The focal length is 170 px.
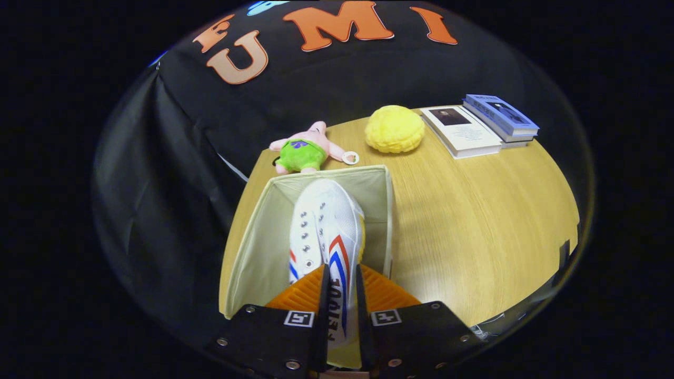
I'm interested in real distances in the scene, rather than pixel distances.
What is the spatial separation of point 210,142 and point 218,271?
80.5 cm

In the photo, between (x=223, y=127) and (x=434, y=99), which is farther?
(x=223, y=127)

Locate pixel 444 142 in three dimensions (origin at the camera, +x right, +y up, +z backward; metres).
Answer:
(0.287, 0.172, -0.400)

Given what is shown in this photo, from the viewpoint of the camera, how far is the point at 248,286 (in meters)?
0.17

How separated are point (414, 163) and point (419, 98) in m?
0.45

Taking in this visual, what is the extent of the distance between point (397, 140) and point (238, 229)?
1.748 ft

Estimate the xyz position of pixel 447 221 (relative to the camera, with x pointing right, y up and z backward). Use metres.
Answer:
(0.203, -0.054, -0.285)

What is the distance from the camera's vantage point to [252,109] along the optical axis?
628 millimetres

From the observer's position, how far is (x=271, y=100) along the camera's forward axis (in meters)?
0.60

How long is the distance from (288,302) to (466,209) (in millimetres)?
348

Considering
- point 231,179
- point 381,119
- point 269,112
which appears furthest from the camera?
point 231,179

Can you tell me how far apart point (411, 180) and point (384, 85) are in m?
0.50

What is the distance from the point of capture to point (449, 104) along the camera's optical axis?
566 mm

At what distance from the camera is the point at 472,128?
366mm

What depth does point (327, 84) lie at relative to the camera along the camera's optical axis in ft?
1.81

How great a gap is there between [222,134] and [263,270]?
89.6 cm

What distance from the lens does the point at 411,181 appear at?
370 millimetres

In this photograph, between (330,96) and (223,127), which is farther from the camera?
(223,127)

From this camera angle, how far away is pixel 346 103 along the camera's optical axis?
2.074 ft

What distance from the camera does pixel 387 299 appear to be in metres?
0.09

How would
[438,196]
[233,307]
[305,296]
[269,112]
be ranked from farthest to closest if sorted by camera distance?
1. [269,112]
2. [438,196]
3. [233,307]
4. [305,296]

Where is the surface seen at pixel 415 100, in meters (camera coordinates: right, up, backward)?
(0.316, 0.475, -0.583)
